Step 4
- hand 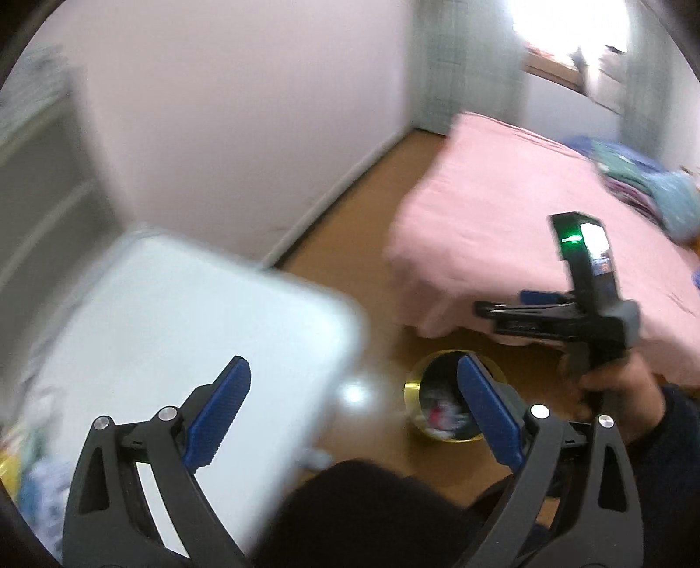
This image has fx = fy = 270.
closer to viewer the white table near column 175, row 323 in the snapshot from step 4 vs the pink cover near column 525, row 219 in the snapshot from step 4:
white table
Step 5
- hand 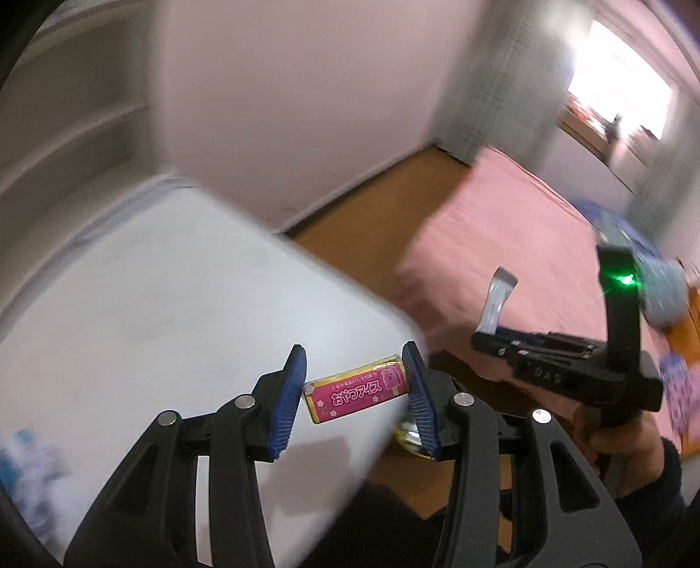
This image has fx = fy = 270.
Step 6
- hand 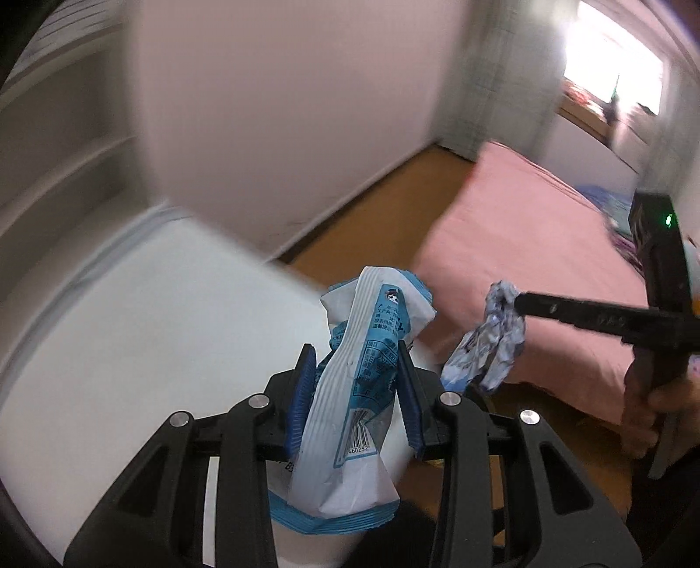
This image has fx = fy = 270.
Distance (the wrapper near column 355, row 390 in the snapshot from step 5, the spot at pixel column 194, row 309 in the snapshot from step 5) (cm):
20.4
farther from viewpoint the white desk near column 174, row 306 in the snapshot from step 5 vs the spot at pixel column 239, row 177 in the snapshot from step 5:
spot at pixel column 239, row 177 in the snapshot from step 5
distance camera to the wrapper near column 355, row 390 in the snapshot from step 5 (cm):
9.8
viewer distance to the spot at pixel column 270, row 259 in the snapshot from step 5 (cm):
28.9
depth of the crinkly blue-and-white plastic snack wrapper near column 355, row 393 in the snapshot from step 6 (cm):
9.4
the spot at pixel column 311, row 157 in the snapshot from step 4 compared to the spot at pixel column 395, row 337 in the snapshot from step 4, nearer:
spot at pixel column 395, row 337 in the snapshot from step 4
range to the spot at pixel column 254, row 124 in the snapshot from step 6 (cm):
57.9
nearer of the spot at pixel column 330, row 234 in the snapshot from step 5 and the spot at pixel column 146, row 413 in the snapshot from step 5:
spot at pixel column 146, row 413 in the snapshot from step 5
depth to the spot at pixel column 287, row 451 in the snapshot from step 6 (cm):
6.1
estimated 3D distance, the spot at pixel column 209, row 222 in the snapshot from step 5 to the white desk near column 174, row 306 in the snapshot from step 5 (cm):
12.8
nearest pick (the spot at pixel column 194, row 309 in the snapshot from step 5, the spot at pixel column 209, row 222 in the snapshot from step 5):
spot at pixel column 194, row 309 in the snapshot from step 5
